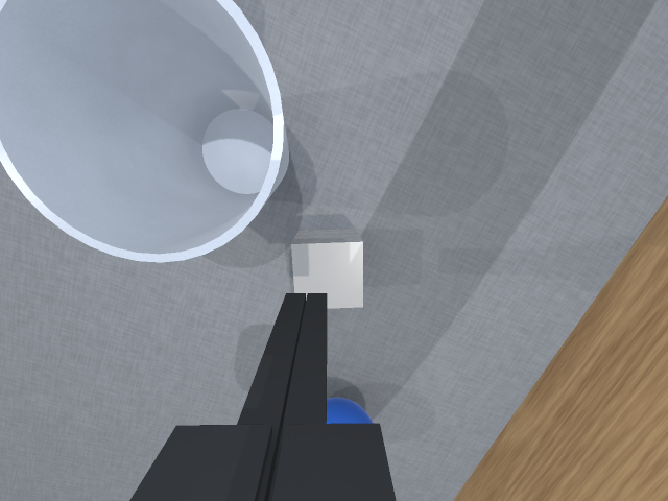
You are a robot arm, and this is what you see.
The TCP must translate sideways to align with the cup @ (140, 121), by 8.0 centimeters left.
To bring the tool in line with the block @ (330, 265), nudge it right.
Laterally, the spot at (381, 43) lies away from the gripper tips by 4.5 centimeters right.
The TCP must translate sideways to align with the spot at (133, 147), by 8.2 centimeters left.
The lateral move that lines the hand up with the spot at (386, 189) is 5.3 centimeters right.
